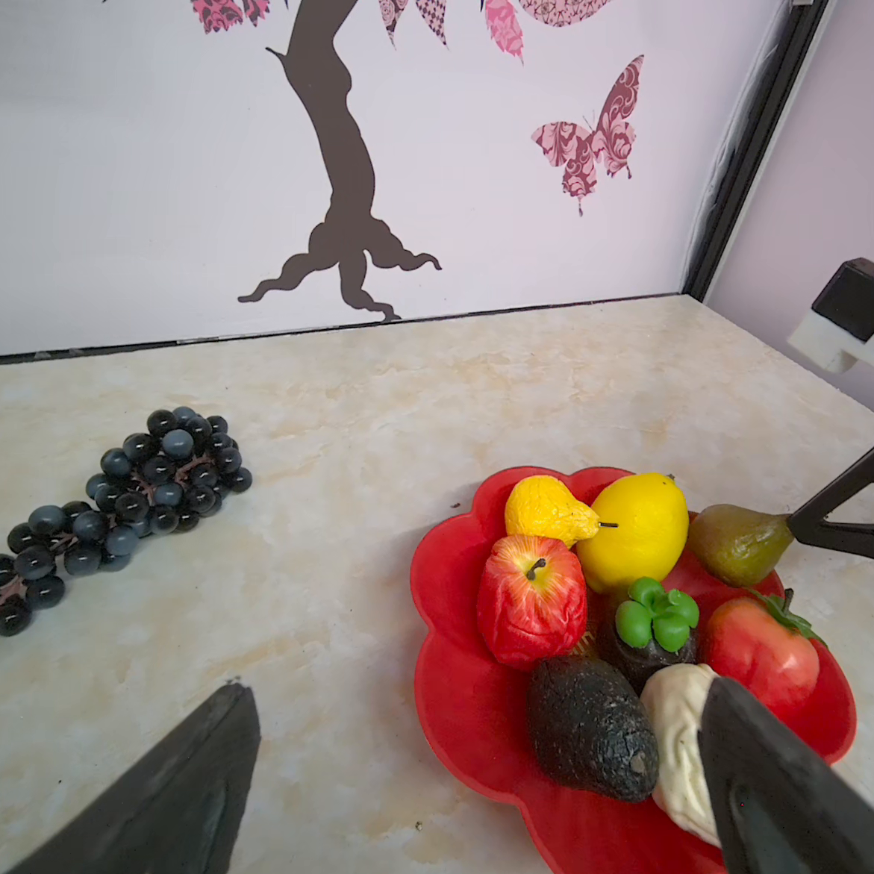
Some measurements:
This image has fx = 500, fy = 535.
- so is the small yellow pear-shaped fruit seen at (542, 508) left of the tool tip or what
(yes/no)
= no
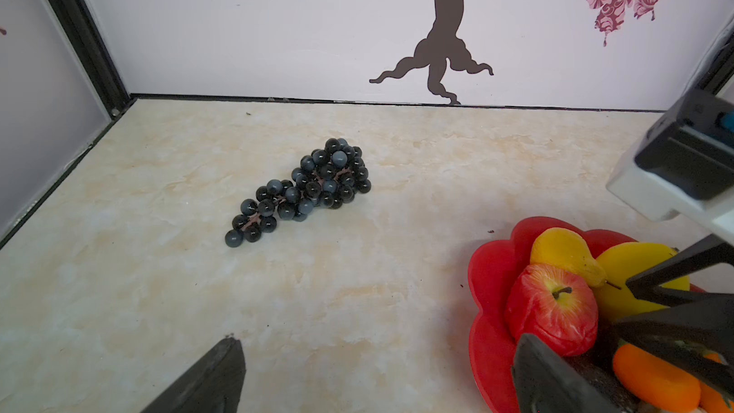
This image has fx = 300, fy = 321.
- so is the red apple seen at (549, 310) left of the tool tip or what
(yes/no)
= no
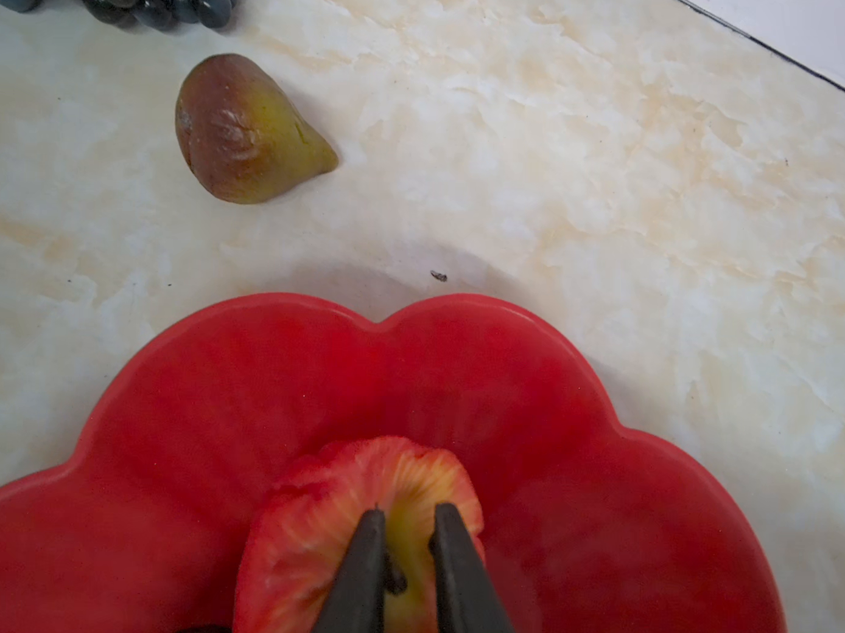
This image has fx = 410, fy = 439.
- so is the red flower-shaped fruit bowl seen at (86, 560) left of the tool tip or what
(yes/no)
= yes
